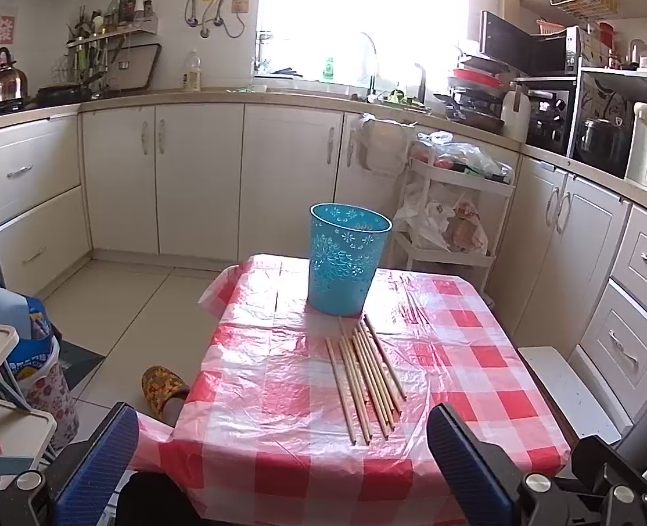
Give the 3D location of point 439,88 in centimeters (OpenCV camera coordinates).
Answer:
(63.8, -94.6, 169.4)

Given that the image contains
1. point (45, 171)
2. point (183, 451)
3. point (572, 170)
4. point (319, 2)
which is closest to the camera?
point (183, 451)

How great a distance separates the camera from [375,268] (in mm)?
573

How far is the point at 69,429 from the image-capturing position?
63.7cm

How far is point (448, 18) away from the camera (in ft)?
5.136

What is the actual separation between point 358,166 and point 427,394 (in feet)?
3.409

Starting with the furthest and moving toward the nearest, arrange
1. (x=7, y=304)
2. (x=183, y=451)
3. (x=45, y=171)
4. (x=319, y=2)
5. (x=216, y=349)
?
(x=319, y=2) → (x=45, y=171) → (x=7, y=304) → (x=216, y=349) → (x=183, y=451)

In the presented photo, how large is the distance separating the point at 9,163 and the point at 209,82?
1088 mm

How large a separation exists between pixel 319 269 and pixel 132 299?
1.018m

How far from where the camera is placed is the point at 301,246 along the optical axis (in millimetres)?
1477

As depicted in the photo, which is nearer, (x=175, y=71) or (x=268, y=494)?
(x=268, y=494)

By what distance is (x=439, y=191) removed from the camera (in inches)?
44.64

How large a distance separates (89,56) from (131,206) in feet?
3.152

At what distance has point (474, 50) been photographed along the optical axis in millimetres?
1397

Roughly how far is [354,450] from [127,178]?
1421 millimetres

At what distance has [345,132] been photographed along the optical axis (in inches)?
50.25

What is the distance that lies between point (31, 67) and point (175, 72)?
0.834 metres

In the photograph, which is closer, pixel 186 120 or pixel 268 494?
pixel 268 494

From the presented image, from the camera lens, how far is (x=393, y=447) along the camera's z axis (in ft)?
1.141

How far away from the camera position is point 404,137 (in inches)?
44.53

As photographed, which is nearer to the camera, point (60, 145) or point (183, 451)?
point (183, 451)

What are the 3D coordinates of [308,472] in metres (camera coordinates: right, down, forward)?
(-0.010, 0.207, 0.313)

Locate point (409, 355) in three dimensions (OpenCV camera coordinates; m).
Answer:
(0.132, 0.135, 0.515)
